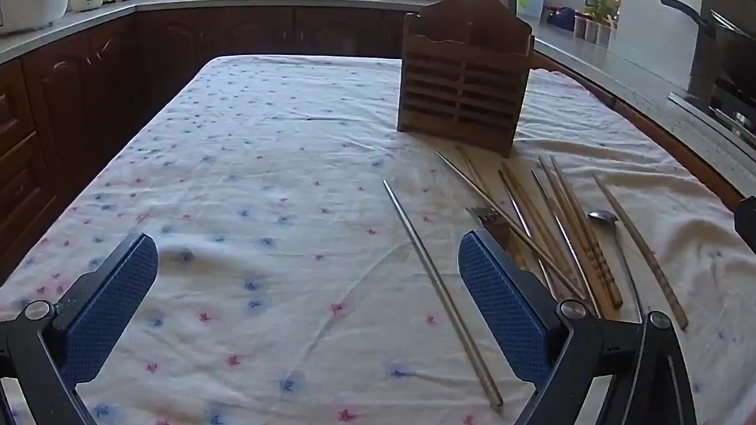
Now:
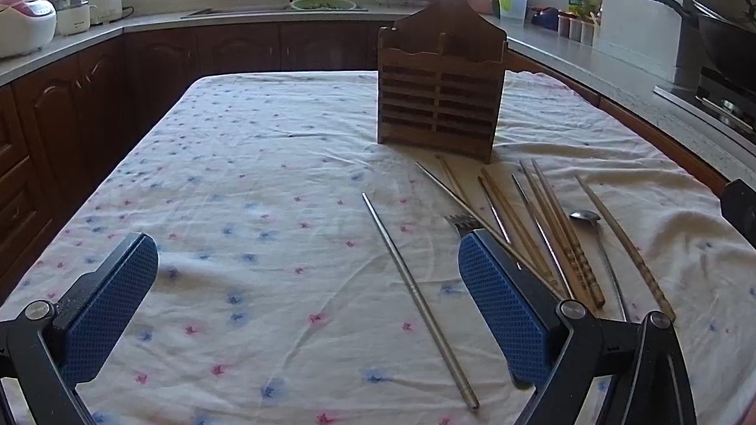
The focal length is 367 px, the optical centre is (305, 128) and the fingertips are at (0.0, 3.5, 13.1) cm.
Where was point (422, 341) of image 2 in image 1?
[445, 335]
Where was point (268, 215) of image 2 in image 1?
[287, 199]
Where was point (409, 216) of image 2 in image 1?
[430, 206]
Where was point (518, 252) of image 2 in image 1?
[539, 247]
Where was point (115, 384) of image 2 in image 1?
[122, 374]
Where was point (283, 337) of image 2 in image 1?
[302, 327]
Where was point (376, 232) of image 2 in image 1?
[398, 220]
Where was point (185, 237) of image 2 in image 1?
[199, 218]
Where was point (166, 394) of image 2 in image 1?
[177, 386]
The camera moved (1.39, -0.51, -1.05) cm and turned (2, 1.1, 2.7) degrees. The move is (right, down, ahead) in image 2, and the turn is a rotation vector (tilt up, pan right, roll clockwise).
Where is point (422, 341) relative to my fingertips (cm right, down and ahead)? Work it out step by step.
Match in image 1: (445, 335)
Lens distortion: too large to triangulate
Depth by eye ≈ 18.4 cm
Right of the camera ≈ 7.0 cm
Down from the camera ≈ 12.7 cm
Offset = (right, down, depth) − fingertips = (7.0, 12.7, 18.4) − (0.0, 3.5, 13.1) = (7.0, 9.2, 5.3) cm
If I closed now, would that point be between the fingertips? no
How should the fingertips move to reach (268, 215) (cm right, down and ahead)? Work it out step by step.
Match in image 1: (287, 199)
Lens distortion: too large to triangulate
Depth by eye ≈ 30.9 cm
Right of the camera ≈ -3.2 cm
Down from the camera ≈ 7.5 cm
Offset = (right, down, depth) − fingertips = (-3.2, 7.5, 30.9) − (0.0, 3.5, 13.1) = (-3.2, 4.0, 17.8) cm
If I closed now, would that point be between the fingertips? no
